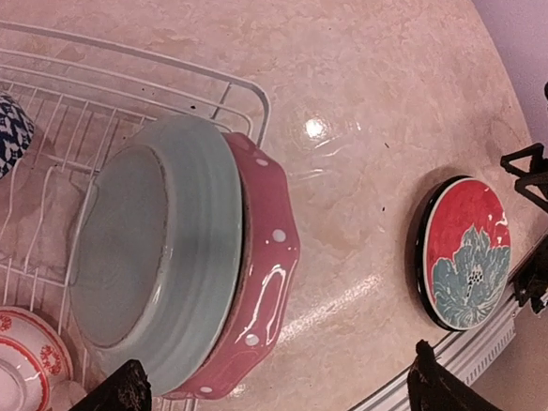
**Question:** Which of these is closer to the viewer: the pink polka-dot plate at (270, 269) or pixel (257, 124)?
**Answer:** The pink polka-dot plate at (270, 269)

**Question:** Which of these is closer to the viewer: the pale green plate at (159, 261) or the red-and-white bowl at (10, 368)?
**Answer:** The pale green plate

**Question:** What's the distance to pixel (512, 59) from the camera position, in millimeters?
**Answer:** 581 millimeters

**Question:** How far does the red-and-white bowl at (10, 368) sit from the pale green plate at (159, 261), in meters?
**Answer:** 0.183 meters

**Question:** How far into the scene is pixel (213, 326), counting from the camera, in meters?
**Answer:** 0.151 meters

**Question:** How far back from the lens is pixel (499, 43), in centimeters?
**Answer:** 59.5 centimeters

